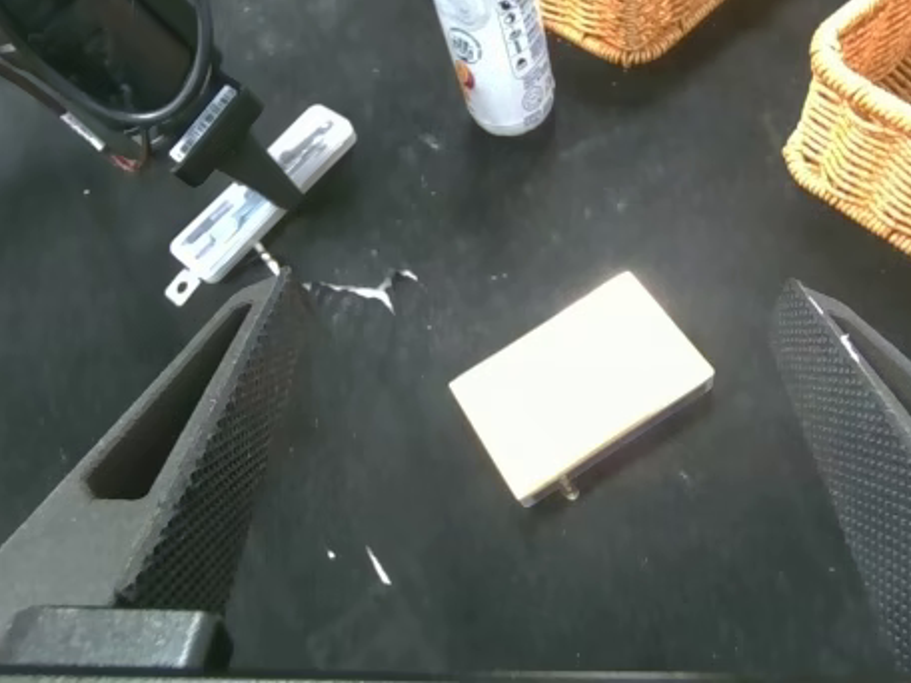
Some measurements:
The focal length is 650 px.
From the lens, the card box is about 11 inches away.
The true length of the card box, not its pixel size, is 4 inches.
